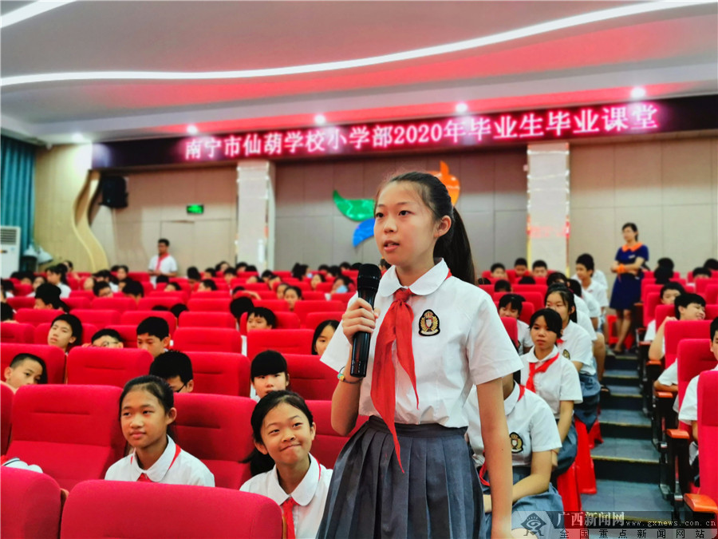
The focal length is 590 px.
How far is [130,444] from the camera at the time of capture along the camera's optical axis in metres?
2.32

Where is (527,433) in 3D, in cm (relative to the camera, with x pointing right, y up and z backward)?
(65, -63, -225)

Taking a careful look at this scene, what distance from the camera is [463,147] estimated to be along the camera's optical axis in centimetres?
921

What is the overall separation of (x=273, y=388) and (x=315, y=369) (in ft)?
0.81

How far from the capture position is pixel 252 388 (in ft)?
11.0

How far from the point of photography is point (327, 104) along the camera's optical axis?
360 inches

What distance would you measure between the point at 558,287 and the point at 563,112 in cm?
549

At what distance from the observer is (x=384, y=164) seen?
10141mm

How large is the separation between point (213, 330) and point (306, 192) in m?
7.13

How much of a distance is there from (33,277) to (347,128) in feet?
17.4

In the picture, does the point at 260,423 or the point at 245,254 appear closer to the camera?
the point at 260,423

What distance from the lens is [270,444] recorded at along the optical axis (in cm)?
197

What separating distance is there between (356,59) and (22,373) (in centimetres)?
594

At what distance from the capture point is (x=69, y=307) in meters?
5.70

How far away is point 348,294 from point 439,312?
4.61 m

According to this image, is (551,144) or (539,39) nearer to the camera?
(539,39)

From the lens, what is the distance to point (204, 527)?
1163 mm

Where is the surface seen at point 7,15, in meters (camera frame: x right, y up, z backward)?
(-3.76, 2.72, -6.30)

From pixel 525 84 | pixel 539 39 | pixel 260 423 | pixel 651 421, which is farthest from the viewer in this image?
pixel 525 84

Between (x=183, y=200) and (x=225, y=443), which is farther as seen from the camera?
(x=183, y=200)

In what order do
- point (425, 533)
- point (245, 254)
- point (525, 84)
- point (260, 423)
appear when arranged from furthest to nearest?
1. point (245, 254)
2. point (525, 84)
3. point (260, 423)
4. point (425, 533)

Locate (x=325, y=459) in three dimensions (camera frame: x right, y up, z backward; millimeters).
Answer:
(-135, -756, -2342)

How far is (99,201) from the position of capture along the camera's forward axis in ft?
38.4
